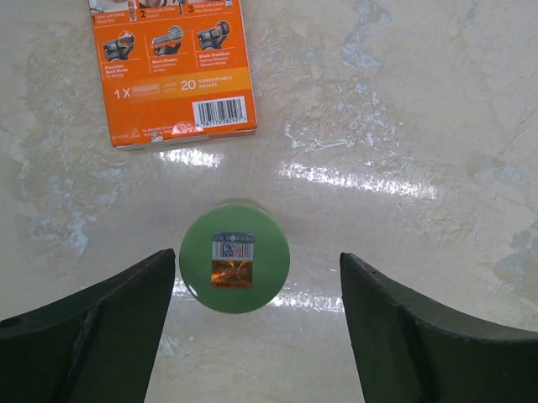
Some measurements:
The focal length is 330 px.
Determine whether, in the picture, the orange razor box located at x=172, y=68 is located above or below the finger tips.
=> above
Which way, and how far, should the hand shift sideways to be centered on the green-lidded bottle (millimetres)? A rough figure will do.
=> left by 10
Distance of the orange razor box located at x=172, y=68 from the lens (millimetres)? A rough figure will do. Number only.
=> 218
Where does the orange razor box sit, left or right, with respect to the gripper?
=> left
